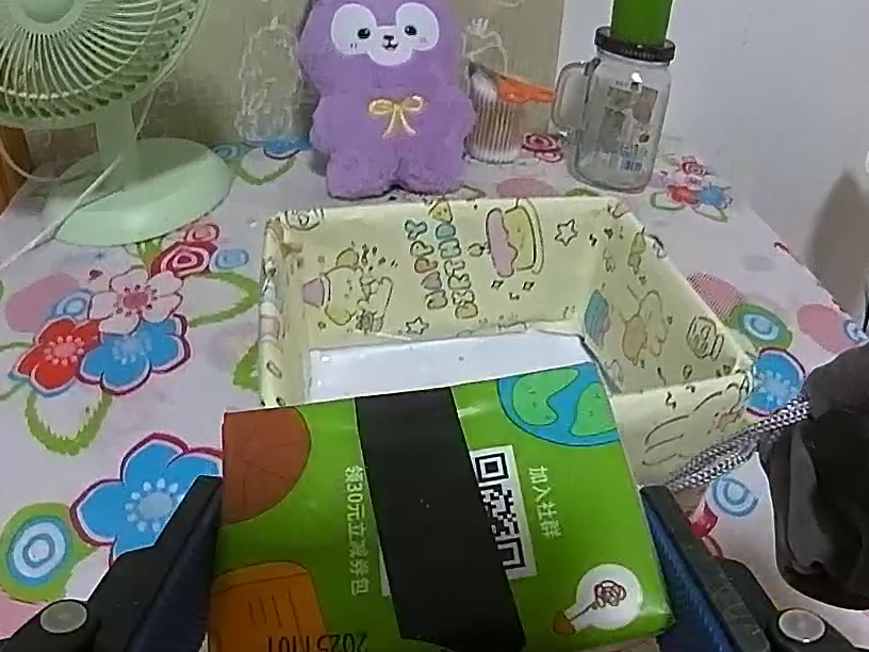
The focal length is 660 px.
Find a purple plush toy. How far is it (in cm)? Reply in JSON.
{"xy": [388, 82], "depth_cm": 50.5}
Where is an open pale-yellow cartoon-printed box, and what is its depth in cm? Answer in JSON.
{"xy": [675, 316], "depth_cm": 29.5}
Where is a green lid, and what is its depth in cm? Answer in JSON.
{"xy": [642, 13], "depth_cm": 48.6}
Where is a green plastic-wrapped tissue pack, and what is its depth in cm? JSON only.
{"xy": [436, 530], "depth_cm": 9.8}
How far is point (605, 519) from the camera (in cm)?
9.7
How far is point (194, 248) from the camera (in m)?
0.477
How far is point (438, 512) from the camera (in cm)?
10.0
